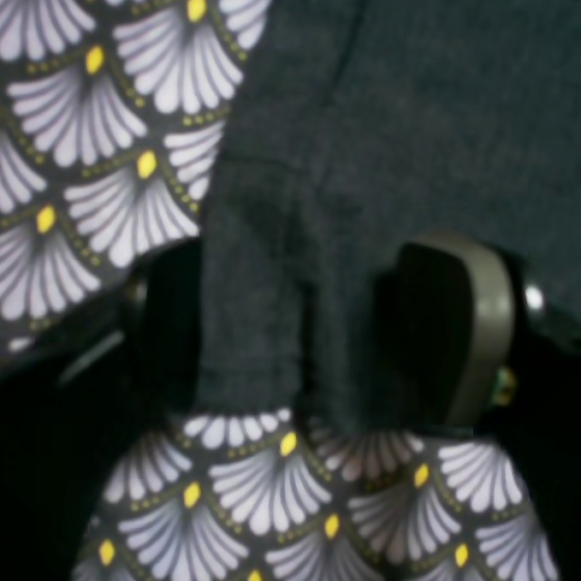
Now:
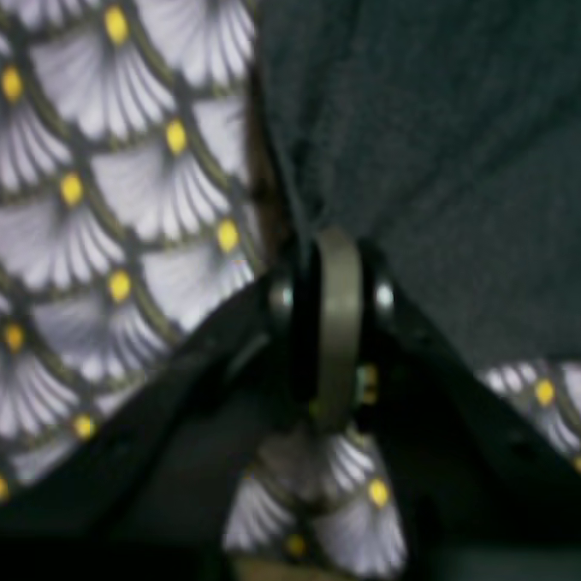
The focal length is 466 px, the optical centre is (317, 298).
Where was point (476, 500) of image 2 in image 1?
on the gripper
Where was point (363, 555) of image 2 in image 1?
out of view
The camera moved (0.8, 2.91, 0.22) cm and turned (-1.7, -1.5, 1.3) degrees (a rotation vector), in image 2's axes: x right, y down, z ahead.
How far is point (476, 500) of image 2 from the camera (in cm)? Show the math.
Same point in image 1: it moves with the camera, so can't triangulate
Depth by eye: about 6.2 cm
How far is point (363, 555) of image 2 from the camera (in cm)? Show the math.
Same point in image 1: out of view, so can't triangulate
Depth by eye: about 13.0 cm
